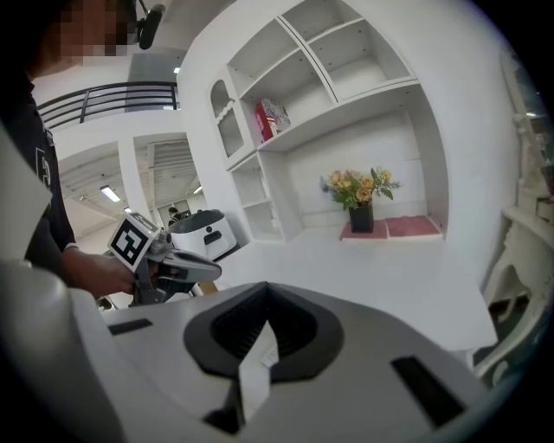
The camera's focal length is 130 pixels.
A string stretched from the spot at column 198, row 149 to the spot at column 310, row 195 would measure 1534 millimetres.
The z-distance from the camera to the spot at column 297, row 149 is 707 millimetres.
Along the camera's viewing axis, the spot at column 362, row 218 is 468 millimetres out.
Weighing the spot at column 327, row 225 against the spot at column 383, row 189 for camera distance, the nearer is the spot at column 383, row 189.
